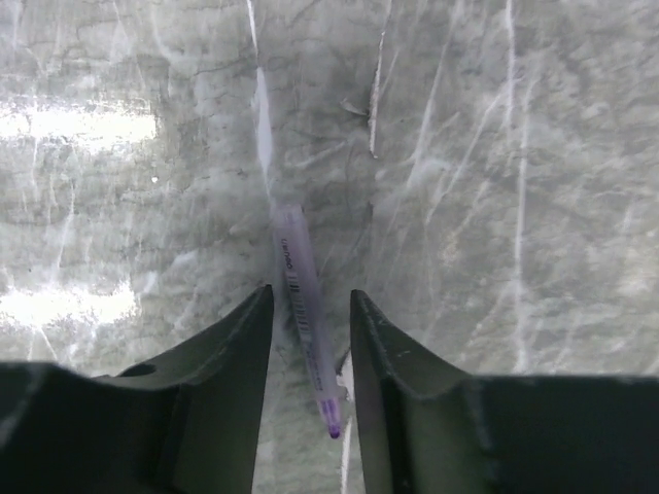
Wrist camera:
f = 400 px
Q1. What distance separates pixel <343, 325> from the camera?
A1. 168 mm

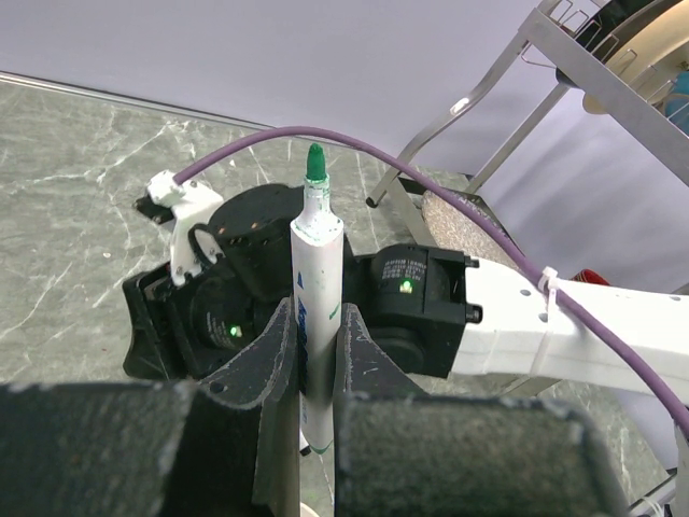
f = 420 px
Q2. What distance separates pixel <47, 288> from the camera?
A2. 402 mm

